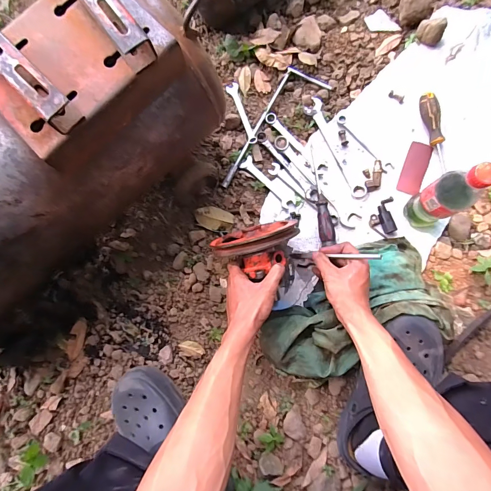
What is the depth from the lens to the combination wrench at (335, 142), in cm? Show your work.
Edges: (312, 97), (366, 194)
Real size across the view ≈ 21.2 cm
Size in the image = sqrt((366 - 312)^2 + (194 - 97)^2) = 111 px
Focal length ≈ 330 px
Depth = focal length * real size / size in the image = 330 * 21.2 / 111 = 63.0 cm
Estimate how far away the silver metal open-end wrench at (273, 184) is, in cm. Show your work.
Edges: (245, 160), (296, 206)
Real size across the view ≈ 13.4 cm
Size in the image = sqrt((296 - 245)^2 + (206 - 160)^2) = 69 px
Depth = focal length * real size / size in the image = 330 * 13.4 / 69 = 64.1 cm
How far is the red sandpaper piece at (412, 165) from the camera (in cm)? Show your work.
Edges: (423, 143), (405, 193)
Real size across the view ≈ 10.0 cm
Size in the image = sqrt((423 - 405)^2 + (193 - 143)^2) = 53 px
Depth = focal length * real size / size in the image = 330 * 10.0 / 53 = 62.3 cm
